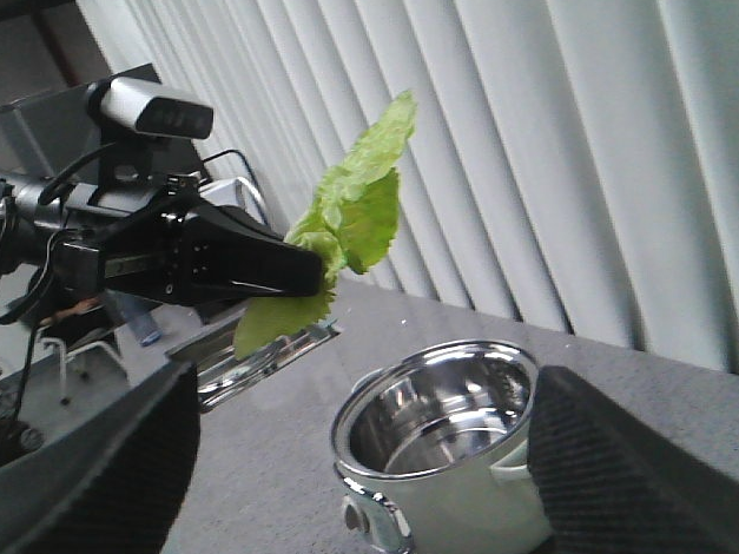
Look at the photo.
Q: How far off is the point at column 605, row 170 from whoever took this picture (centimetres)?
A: Around 67.8cm
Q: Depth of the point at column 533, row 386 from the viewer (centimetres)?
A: Around 59.3cm
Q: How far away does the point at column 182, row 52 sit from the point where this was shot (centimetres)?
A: Around 163.4cm
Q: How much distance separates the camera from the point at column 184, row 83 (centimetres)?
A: Around 175.6cm
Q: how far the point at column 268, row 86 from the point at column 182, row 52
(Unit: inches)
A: Around 19.0in
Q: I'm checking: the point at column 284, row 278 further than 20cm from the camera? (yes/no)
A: Yes
